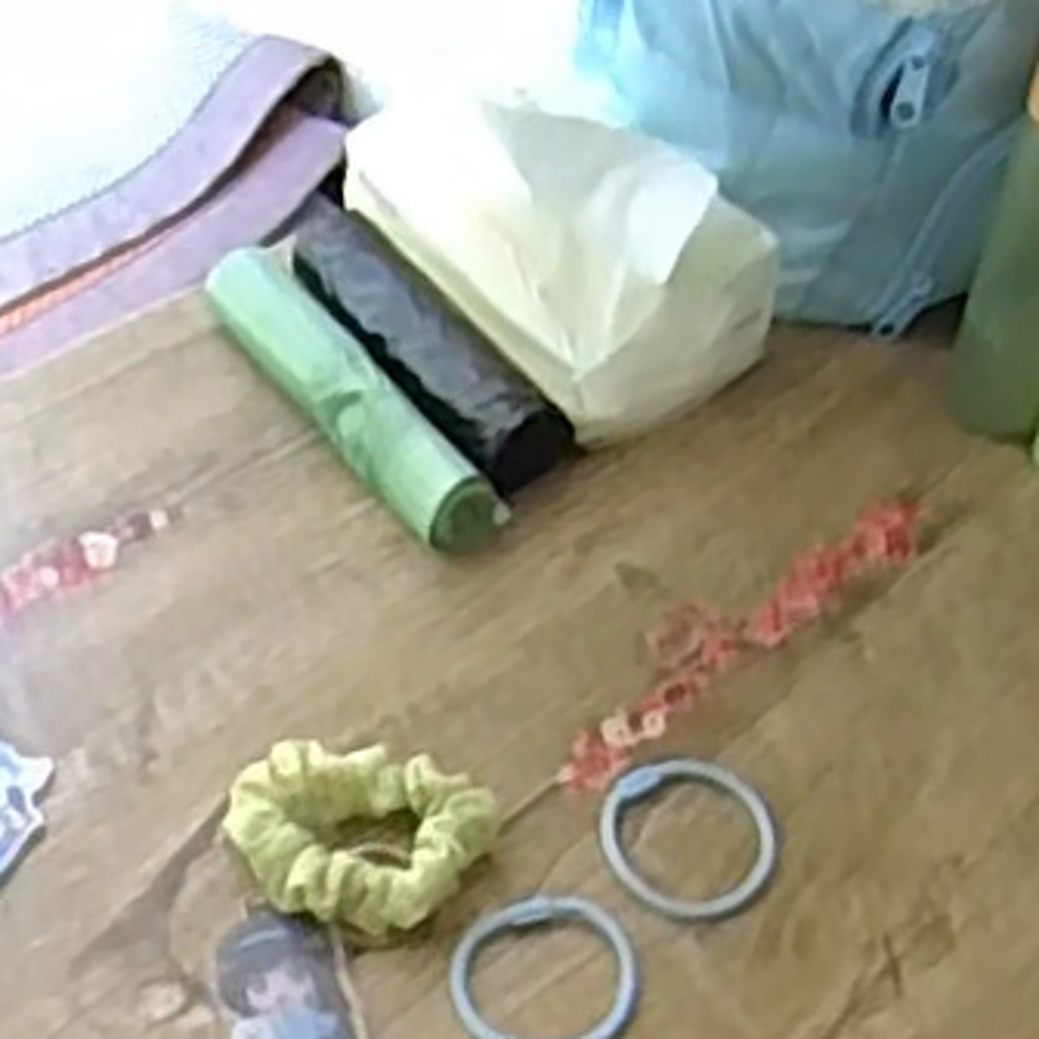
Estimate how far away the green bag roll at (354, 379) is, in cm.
63.3
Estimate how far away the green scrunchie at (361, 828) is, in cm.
50.6
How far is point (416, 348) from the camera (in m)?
0.635
